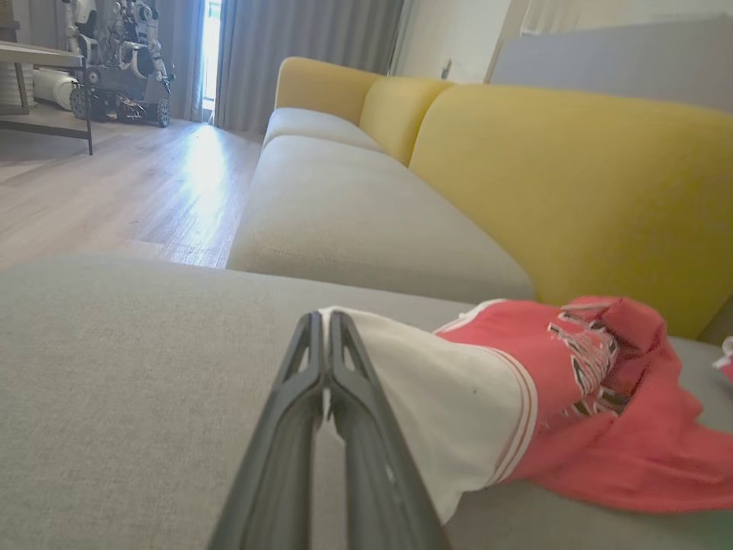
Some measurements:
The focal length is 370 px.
The range from the camera to the garment near <636, 451> is 0.27 metres.
The z-distance from the camera to the surface at <101, 147> is 1.95 metres.
The camera's distance to the surface at <709, 94> comes out to 0.85 metres.
The range from the camera to the surface at <582, 78> is 1.23 metres.
Between the surface at <6, 66> and the surface at <289, 166>, the one lying at greater depth is the surface at <6, 66>.
Going straight from the garment near <636, 451> to the surface at <6, 66> covers 3.39 metres.
